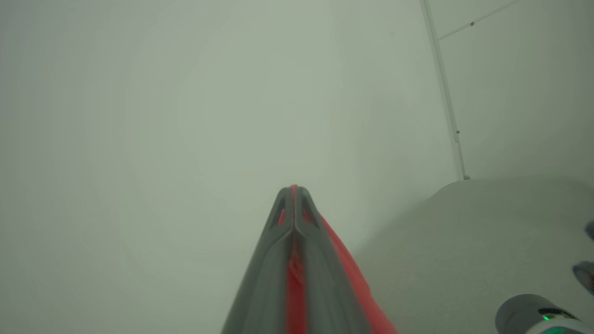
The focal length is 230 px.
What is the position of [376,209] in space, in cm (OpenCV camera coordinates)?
(33.2, 13.9, 95.6)

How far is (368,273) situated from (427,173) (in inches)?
24.91

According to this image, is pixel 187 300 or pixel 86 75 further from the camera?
pixel 187 300

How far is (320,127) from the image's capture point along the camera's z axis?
800 millimetres

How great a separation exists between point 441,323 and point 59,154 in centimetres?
77.7

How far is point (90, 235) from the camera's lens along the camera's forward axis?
1.386ft

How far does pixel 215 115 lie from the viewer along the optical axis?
1.932 ft

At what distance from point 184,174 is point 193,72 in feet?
0.855

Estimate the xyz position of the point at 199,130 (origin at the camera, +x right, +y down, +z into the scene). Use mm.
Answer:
(-248, -119, 562)

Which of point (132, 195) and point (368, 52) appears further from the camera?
point (368, 52)

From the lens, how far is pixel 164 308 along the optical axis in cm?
49.0

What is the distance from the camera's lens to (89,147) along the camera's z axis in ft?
1.413

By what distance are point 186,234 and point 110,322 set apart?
0.219 metres

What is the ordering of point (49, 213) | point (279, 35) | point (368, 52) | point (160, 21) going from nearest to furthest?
point (49, 213) < point (160, 21) < point (279, 35) < point (368, 52)

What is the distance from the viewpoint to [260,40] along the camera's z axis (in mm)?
668

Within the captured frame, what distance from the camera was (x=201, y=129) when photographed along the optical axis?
1.850 ft

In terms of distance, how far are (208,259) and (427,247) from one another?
1.935ft

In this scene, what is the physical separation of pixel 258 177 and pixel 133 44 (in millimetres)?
430

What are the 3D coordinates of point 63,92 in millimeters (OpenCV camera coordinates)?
(-457, -166, 409)

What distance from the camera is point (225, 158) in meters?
0.598

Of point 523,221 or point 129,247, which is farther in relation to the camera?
point 523,221

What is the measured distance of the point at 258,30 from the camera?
66.0 cm

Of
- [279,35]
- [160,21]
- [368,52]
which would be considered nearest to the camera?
[160,21]
